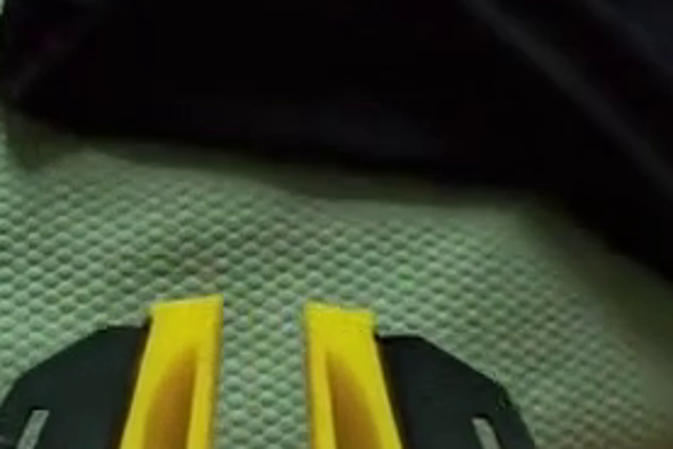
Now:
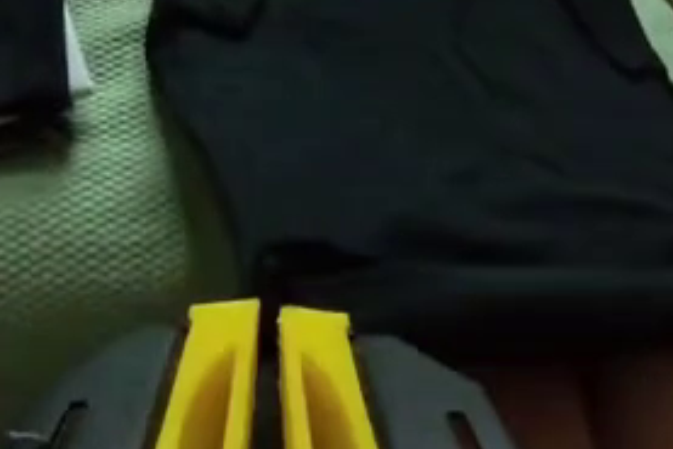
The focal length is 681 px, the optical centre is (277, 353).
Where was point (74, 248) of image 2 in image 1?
out of view
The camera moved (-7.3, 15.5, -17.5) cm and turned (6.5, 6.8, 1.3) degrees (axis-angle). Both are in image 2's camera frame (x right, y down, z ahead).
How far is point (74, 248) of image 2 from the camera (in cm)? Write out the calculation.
Same point in image 1: out of view, so can't triangulate
Depth by eye ~ 40.4 cm
